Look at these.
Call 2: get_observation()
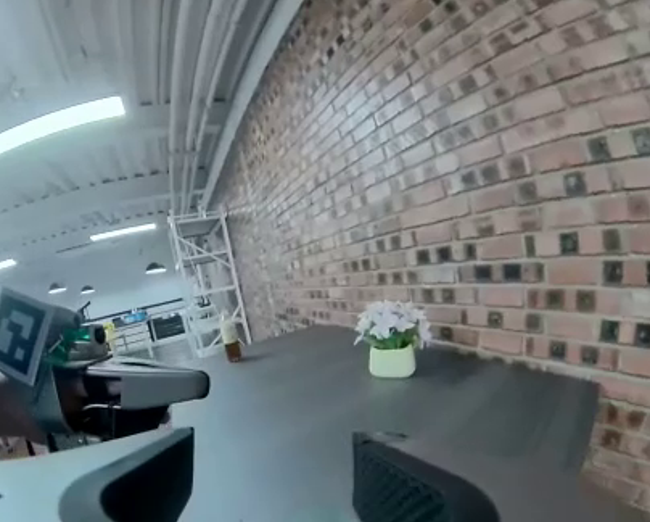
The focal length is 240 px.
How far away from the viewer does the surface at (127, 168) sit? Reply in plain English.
Around 2.58 m.
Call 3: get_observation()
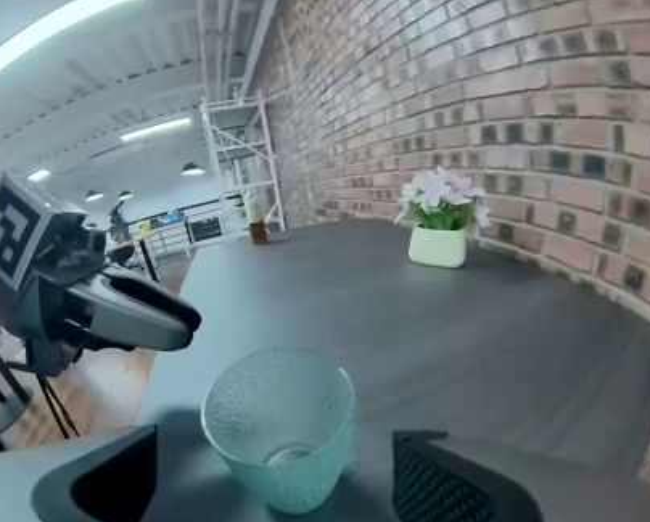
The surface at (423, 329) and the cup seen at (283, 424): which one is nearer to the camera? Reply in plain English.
Closer: the cup seen at (283, 424)
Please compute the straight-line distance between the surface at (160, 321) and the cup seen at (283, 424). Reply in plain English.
Just about 0.12 m.
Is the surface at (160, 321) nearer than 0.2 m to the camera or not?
Yep.
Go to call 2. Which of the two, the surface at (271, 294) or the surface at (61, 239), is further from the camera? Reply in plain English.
My answer is the surface at (61, 239).
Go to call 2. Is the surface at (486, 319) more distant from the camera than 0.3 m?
Yep.
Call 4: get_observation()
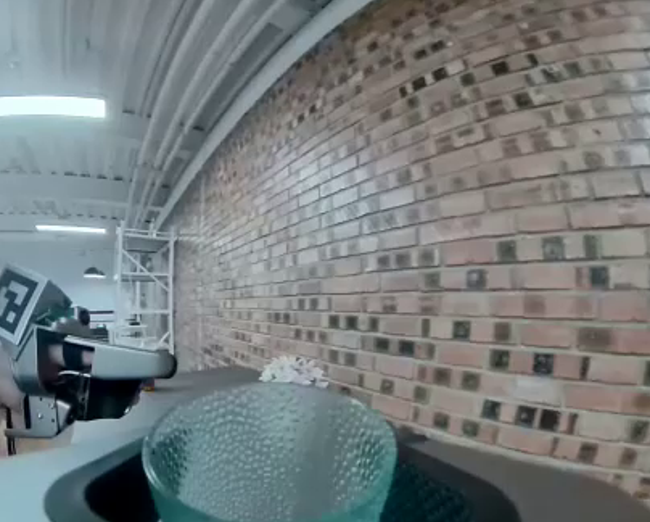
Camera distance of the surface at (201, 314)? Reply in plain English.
Somewhere near 1.66 m.
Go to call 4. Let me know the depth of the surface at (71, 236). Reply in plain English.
About 2.87 m.
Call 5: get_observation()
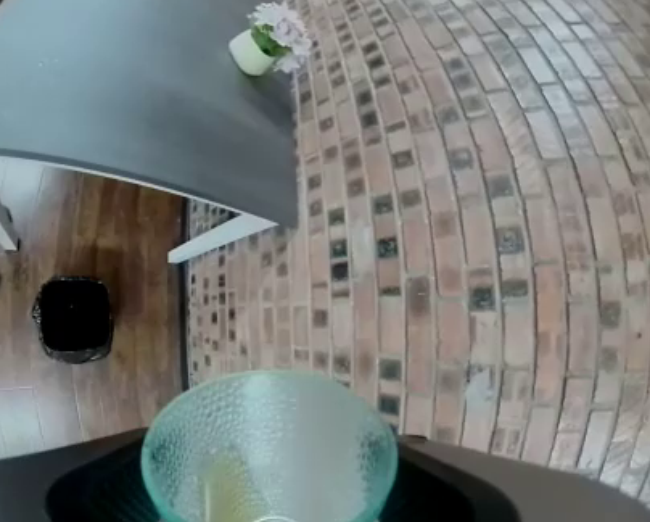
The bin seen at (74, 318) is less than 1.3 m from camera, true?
Yep.
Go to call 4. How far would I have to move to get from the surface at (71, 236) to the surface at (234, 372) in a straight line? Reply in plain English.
Somewhere around 4.41 m.
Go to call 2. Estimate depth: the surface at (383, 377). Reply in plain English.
0.60 m.
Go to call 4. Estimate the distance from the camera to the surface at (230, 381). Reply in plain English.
0.92 m or so.
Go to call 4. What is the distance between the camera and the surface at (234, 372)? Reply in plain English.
1.05 m, roughly.
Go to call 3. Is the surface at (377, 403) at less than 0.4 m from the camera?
Yep.
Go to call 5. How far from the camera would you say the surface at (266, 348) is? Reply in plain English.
The camera is 0.68 m from the surface at (266, 348).
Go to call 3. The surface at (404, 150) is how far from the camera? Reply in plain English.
0.87 m, roughly.
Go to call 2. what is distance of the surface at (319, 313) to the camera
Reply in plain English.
Depth: 1.30 m.
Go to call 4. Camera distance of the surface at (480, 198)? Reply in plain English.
Estimated at 0.57 m.
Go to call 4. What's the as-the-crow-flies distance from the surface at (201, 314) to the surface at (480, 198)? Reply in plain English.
They're about 1.79 m apart.
